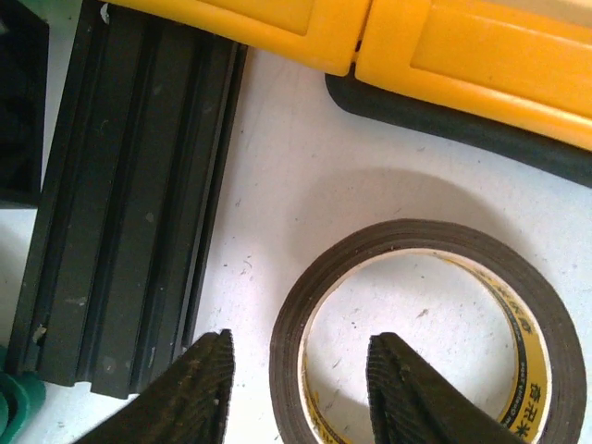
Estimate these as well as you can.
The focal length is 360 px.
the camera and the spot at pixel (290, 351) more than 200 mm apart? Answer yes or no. no
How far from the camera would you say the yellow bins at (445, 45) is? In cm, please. It's roughly 10 cm from the lens.
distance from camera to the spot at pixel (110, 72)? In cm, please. Close to 13 cm.
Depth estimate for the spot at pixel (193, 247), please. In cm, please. Around 13 cm.
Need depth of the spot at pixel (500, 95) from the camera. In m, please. 0.11 m.
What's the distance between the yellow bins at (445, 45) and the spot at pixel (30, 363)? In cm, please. Around 17 cm, point to point.
